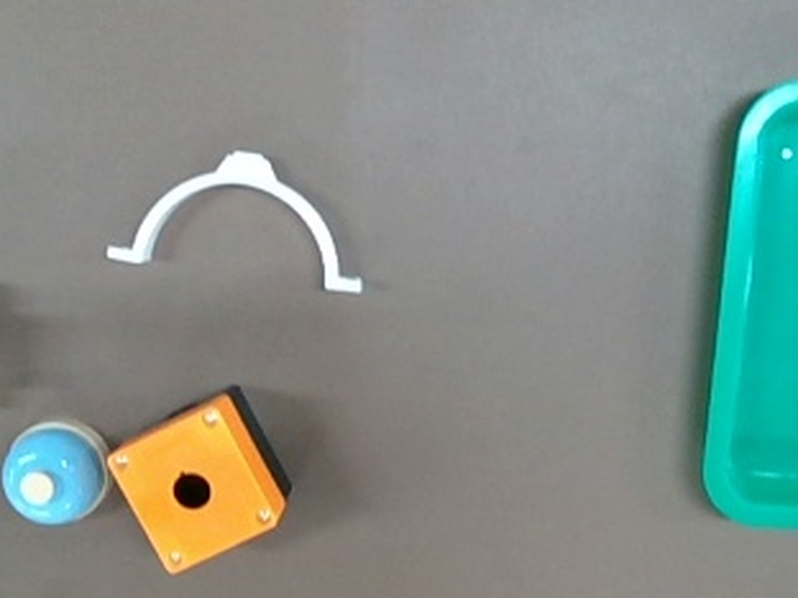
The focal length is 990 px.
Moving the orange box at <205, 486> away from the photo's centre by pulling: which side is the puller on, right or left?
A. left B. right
A. left
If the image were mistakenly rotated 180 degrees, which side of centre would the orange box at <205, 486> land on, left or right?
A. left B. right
B. right
